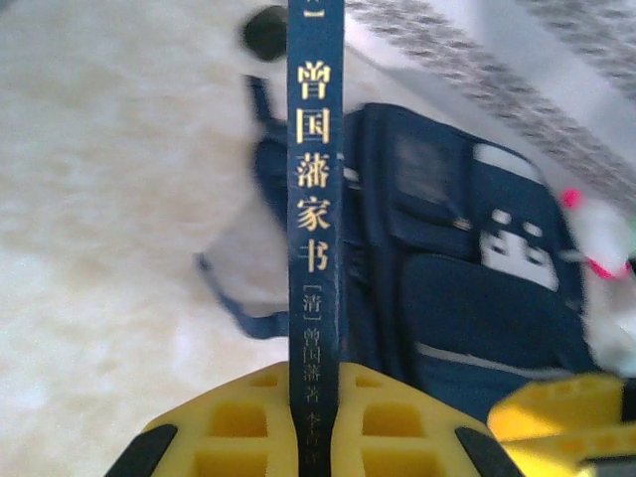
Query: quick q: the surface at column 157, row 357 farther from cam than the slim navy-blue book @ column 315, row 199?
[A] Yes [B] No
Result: [A]
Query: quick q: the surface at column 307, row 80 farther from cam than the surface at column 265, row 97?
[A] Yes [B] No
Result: [B]
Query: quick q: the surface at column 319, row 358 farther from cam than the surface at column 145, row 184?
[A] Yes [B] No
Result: [B]
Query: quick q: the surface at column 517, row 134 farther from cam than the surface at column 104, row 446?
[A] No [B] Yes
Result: [B]
